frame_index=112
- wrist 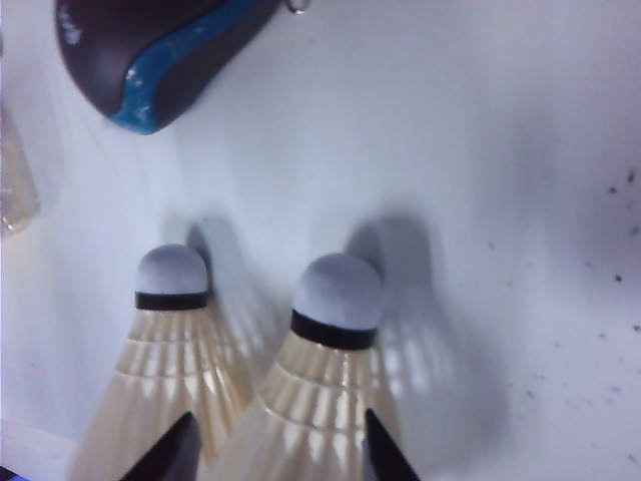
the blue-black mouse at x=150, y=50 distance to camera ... 0.13 m
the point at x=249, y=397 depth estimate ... 0.19 m
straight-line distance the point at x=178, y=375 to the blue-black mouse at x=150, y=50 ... 0.11 m
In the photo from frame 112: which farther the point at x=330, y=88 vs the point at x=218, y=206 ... the point at x=218, y=206
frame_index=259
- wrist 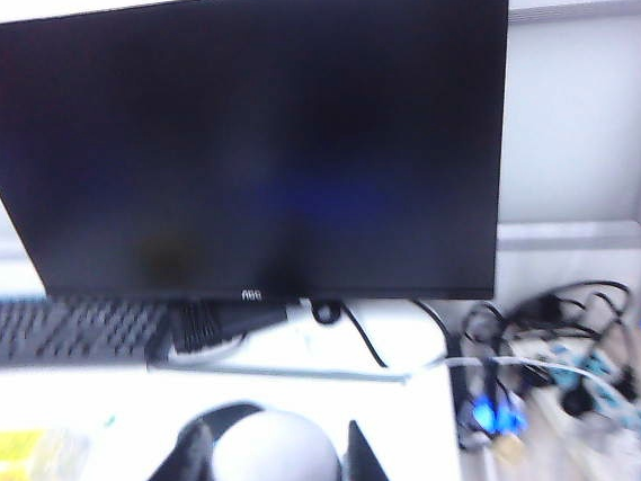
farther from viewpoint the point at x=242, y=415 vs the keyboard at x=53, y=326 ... the keyboard at x=53, y=326
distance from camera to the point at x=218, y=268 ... 0.59 m
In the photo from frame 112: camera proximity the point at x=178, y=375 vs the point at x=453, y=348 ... the point at x=453, y=348
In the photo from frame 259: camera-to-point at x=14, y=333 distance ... 0.70 m
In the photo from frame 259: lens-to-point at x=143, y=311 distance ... 0.70 m
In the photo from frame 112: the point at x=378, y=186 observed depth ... 0.14 m
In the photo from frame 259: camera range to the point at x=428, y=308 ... 0.66 m
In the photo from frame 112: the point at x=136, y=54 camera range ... 0.14 m
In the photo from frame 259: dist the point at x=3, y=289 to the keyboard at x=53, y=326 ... 0.16 m
